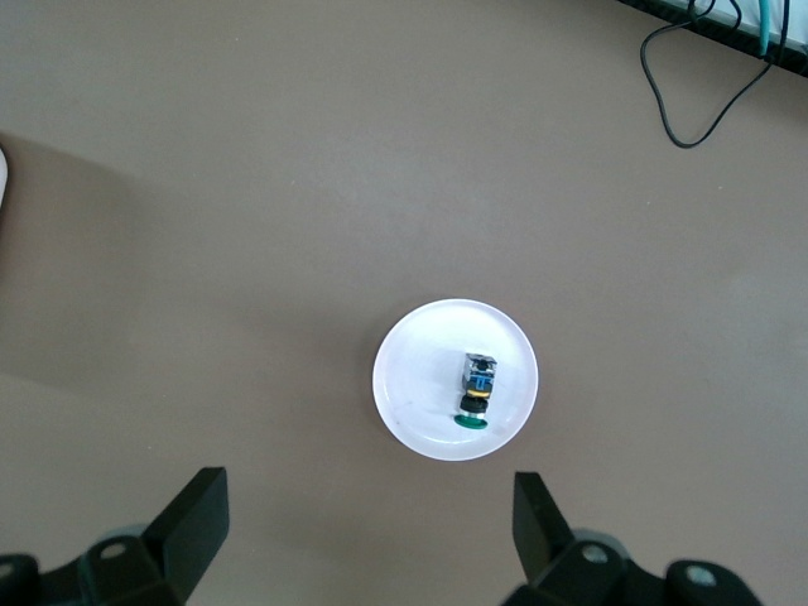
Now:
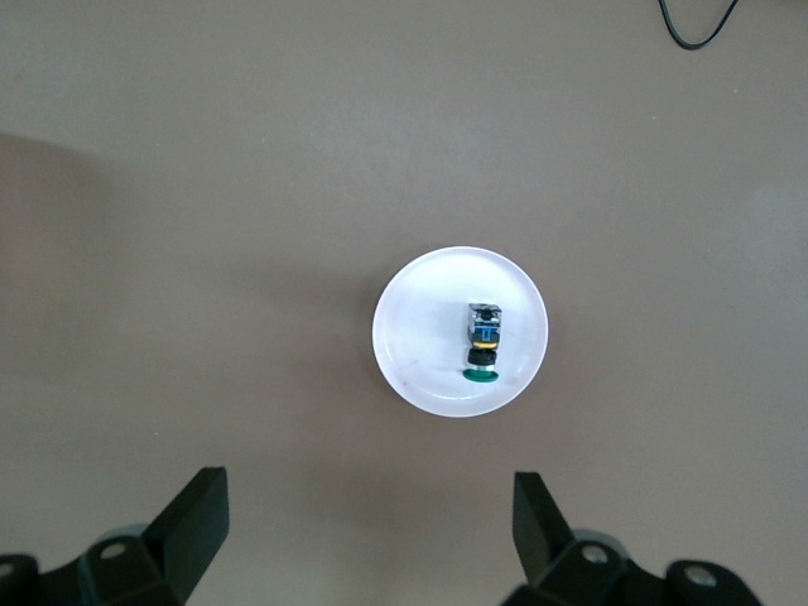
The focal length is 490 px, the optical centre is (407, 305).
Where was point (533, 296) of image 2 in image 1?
[526, 352]
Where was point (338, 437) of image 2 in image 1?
[328, 469]
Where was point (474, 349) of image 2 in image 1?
[467, 396]
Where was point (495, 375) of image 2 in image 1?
[484, 423]
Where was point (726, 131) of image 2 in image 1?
[711, 222]
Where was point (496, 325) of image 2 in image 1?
[490, 375]
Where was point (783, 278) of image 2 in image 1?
[755, 359]
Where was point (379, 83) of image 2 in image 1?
[405, 144]
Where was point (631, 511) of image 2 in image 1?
hidden
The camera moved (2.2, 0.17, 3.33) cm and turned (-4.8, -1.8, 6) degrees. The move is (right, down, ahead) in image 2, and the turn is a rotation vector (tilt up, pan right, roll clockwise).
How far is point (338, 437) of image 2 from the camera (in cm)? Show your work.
In image 1: (328, 469)
Lens distortion: small
With the camera's turn undone = (328, 469) rotated by (4.8, 1.8, -6) degrees = (360, 430)
Parallax in x = 360 − 338 = 22 px
Pixels from centre = 360 − 407 = -47 px
Depth = (focal length × move right − pixels from centre × move ahead) / parallax = (490 × 2.2 − (-47) × 3.33) / 22 = (1078 − (-156.51)) / 22 = 1234.51 / 22 = 56.1 cm
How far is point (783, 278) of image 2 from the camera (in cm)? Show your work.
In image 1: (755, 359)
Lens distortion: small
With the camera's turn undone = (755, 359) rotated by (4.8, 1.8, -6) degrees = (779, 280)
Parallax in x = 779 − 783 = -4 px, too small to triangulate
Depth by eye ≈ 52.5 cm
